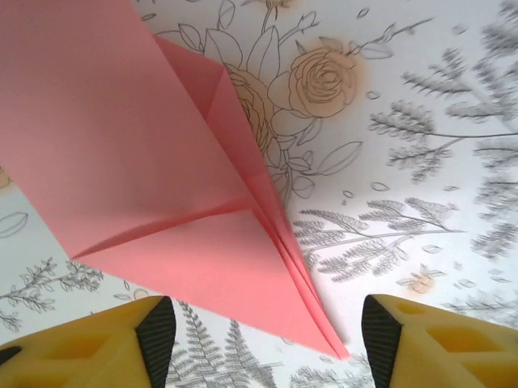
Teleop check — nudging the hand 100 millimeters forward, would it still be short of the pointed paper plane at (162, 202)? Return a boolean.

False

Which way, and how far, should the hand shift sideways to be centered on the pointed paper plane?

For the pointed paper plane: 44 millimeters to the left.

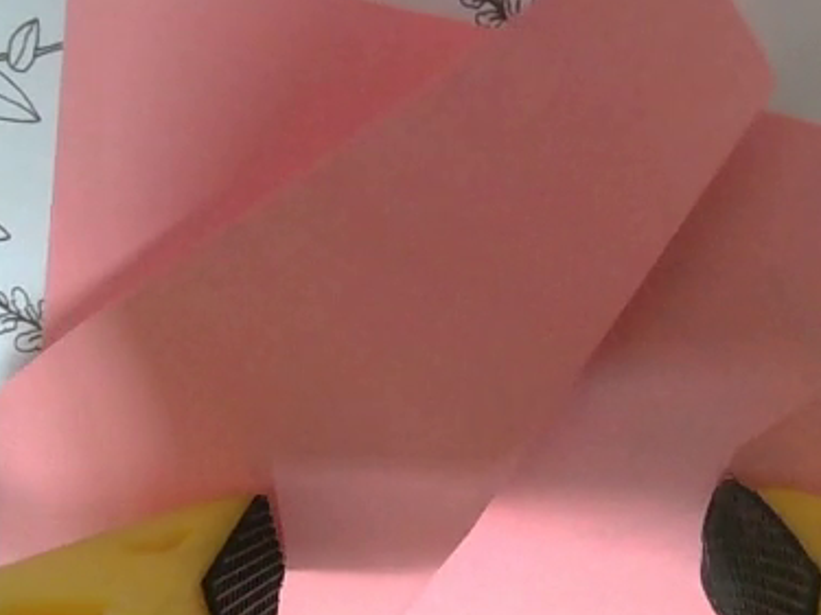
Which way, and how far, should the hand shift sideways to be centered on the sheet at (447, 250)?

For the sheet at (447, 250): 6 millimeters to the left.

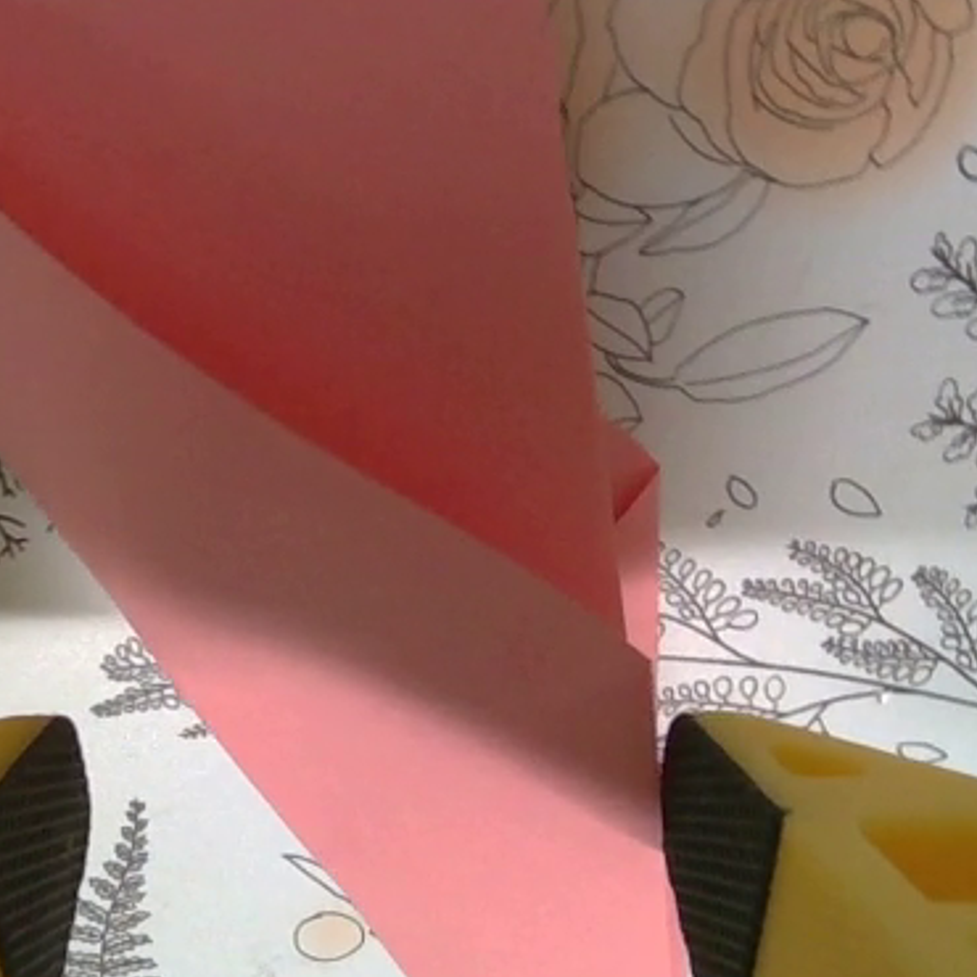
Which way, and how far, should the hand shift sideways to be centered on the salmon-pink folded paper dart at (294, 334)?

For the salmon-pink folded paper dart at (294, 334): 7 millimeters to the left.

